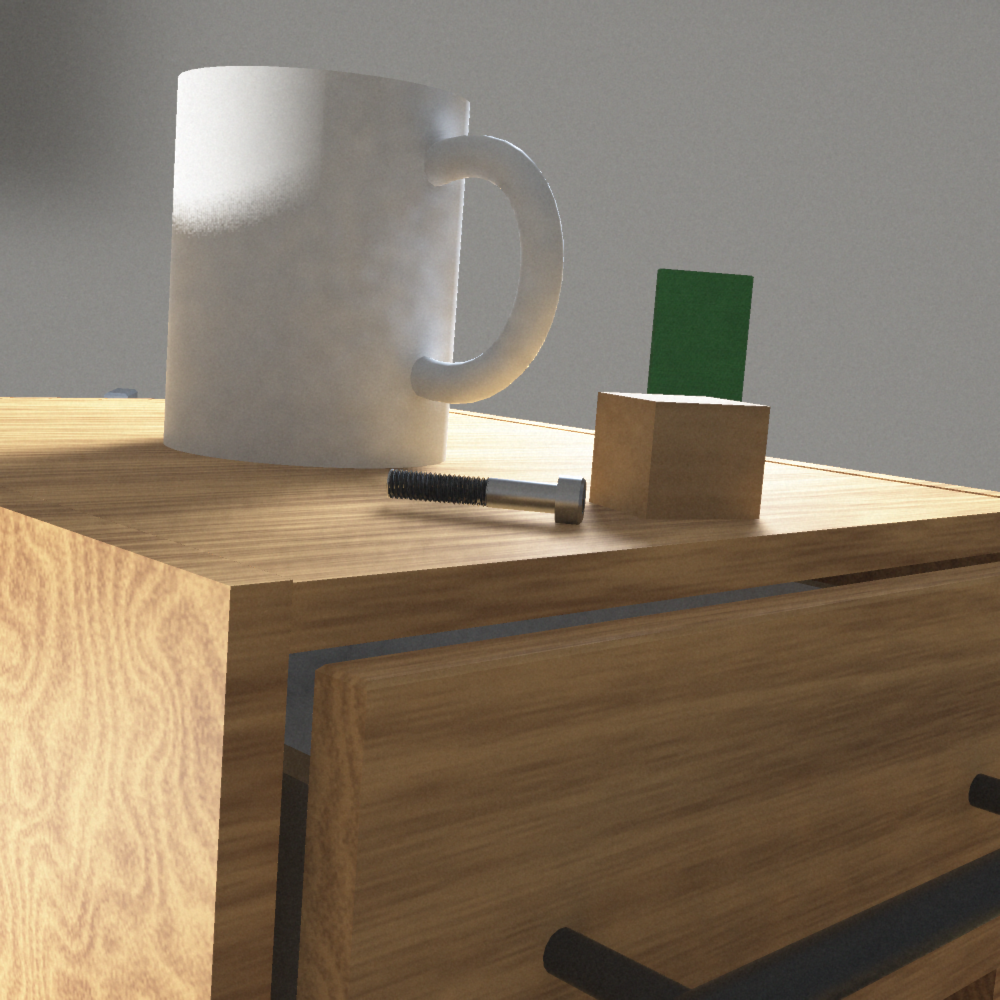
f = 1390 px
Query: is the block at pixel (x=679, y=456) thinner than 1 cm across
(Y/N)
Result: N
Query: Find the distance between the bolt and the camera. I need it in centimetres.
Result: 26.7
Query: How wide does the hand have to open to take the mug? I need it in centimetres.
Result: 9.7
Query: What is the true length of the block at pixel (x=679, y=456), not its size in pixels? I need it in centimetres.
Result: 3.6
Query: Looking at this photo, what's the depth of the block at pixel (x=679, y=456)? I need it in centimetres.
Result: 28.4
